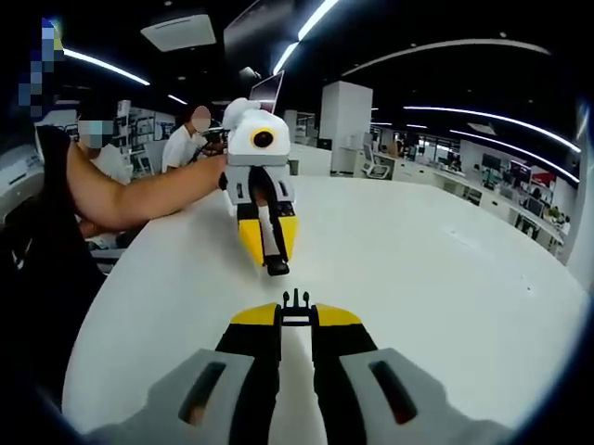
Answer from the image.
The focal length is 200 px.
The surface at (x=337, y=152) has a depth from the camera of 4467 millimetres.
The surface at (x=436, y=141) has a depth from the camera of 3980 millimetres.
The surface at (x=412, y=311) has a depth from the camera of 152 millimetres.
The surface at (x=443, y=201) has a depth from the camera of 567 millimetres.
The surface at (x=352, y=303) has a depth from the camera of 169 millimetres.
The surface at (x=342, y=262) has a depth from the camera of 230 millimetres.
